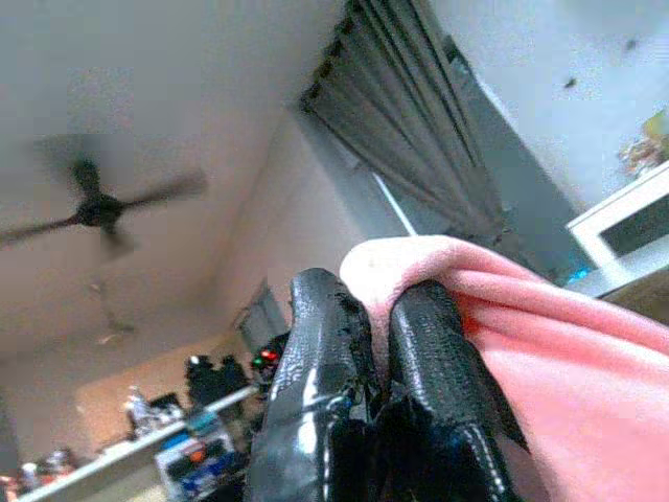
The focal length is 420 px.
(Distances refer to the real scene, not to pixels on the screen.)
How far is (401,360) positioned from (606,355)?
45 millimetres

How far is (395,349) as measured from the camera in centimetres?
7.0

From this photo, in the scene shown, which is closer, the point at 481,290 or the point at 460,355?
the point at 460,355

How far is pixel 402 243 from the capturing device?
96mm

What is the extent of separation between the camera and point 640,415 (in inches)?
2.98

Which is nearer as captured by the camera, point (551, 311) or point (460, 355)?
point (460, 355)

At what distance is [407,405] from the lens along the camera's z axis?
0.205 ft

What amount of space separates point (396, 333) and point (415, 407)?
14 mm

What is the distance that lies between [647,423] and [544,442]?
0.018 m

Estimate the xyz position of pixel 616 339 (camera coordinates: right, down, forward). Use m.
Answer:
(0.056, 0.018, 0.085)

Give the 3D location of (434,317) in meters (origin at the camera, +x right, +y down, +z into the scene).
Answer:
(0.017, 0.012, 0.074)

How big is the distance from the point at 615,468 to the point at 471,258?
46mm

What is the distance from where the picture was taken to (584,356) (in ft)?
0.277

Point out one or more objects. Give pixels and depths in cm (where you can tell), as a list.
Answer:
- pink pillow (543, 355): 8.7 cm
- ceiling fan (99, 209)

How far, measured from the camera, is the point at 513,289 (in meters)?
0.091

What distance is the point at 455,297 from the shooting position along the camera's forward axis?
9.3 cm

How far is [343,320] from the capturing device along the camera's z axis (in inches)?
2.85
